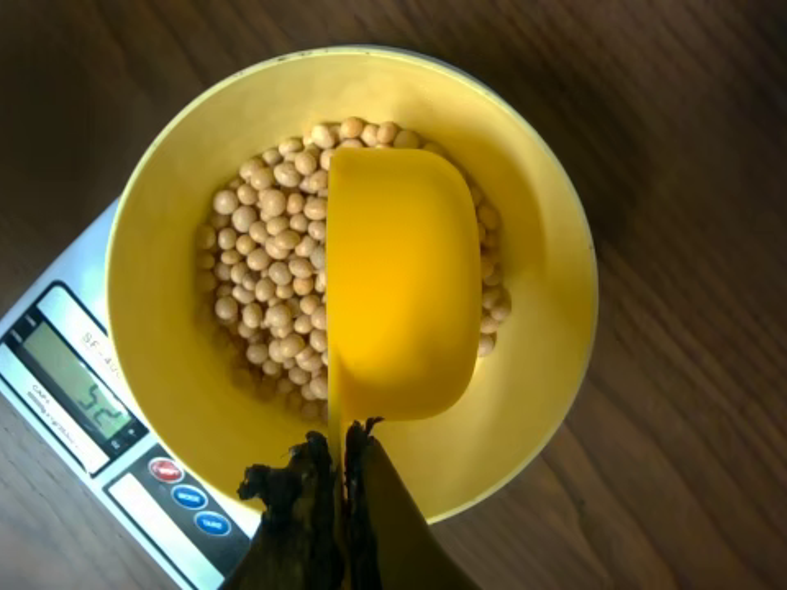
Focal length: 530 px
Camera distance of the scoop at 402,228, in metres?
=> Approximately 0.107 m
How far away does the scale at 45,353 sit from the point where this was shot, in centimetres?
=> Approximately 21.1 cm
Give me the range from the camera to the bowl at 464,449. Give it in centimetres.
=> Approximately 14.5 cm
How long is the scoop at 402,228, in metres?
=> Approximately 0.058 m
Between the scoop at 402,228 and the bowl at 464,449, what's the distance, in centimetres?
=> Approximately 7.1 cm
